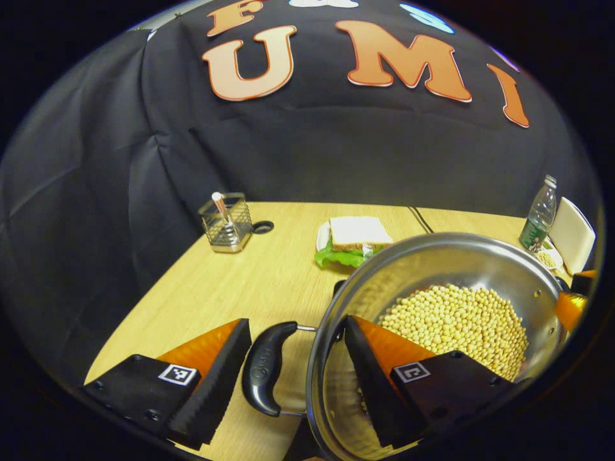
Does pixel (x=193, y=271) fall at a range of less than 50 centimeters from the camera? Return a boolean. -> True
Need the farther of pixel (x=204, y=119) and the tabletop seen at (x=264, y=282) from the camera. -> Pixel (x=204, y=119).
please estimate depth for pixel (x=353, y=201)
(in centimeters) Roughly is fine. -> Pixel (x=353, y=201) sits about 60 centimeters away.
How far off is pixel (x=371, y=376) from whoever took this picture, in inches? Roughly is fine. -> That's 3 inches.
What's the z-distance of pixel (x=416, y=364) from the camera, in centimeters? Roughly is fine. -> Depth: 7 centimeters.
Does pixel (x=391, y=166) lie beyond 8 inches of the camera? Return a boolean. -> True
